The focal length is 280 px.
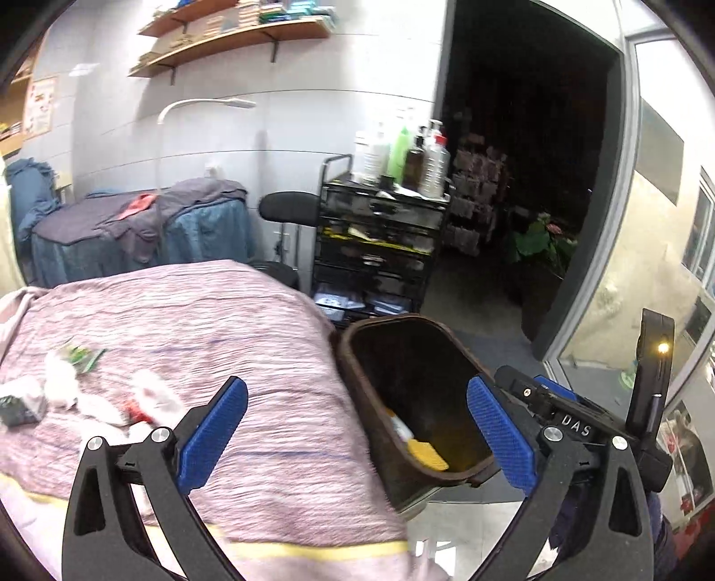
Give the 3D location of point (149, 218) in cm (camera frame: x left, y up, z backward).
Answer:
(65.6, 25.5, -64.9)

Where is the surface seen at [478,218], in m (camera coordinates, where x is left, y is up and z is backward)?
(-1.268, 0.869, -2.641)

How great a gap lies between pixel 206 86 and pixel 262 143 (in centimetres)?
53.4

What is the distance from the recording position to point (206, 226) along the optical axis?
0.843 metres

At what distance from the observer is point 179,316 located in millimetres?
323

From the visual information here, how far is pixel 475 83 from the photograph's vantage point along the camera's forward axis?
6.579 feet

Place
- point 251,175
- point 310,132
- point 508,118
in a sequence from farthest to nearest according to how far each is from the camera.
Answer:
point 508,118 → point 251,175 → point 310,132

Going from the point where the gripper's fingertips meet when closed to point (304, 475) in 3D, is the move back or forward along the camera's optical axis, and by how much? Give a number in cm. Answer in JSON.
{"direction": "forward", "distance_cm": 5.5}

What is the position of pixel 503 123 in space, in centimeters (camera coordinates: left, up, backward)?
(-152.2, 186.7, -215.8)

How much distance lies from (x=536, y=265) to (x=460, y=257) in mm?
1059

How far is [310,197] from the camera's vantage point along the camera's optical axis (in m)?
1.002

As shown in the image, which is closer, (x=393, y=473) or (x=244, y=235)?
(x=393, y=473)

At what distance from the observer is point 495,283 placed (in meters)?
2.427

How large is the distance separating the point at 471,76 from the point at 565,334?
263.2 centimetres

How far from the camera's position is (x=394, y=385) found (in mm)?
584

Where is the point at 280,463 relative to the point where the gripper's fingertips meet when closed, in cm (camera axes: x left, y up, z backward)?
(6.4, -9.9, -6.0)

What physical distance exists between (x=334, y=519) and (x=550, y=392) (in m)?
0.179

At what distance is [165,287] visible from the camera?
367 millimetres

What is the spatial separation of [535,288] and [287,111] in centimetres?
206.6

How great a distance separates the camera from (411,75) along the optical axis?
2.754ft

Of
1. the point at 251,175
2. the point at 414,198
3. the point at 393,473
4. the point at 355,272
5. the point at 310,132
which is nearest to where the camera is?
the point at 393,473

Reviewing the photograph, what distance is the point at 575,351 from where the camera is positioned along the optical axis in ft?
4.238

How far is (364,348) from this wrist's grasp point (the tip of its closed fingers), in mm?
359

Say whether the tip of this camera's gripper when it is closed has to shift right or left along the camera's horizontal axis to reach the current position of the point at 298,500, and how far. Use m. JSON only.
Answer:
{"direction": "left", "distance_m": 0.046}

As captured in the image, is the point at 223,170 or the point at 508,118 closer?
the point at 223,170

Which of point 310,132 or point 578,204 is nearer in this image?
point 310,132

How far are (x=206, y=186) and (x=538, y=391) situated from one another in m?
1.200
